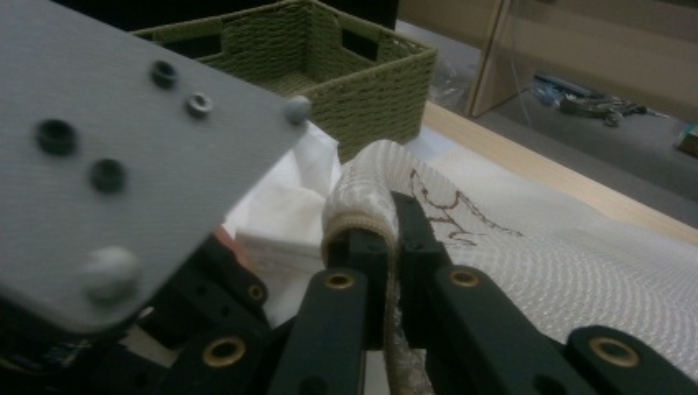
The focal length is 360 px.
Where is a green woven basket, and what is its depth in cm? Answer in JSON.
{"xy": [283, 53], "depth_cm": 56.7}
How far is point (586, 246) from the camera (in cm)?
34.0
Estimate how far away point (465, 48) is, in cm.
219.3
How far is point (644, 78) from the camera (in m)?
1.42
